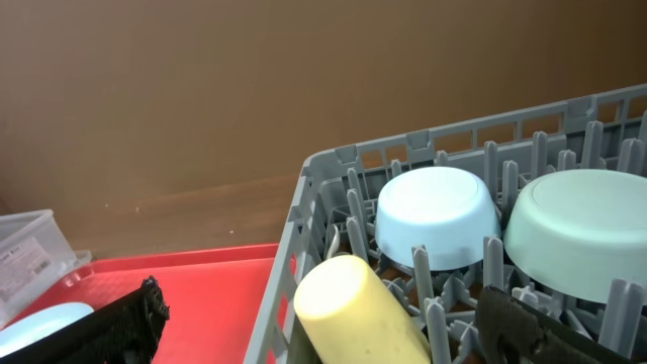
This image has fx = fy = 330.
The horizontal offset in the image from the tool tip to the red serving tray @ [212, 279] is 0.142 m left.
The camera sees the red serving tray at a depth of 0.424 m.
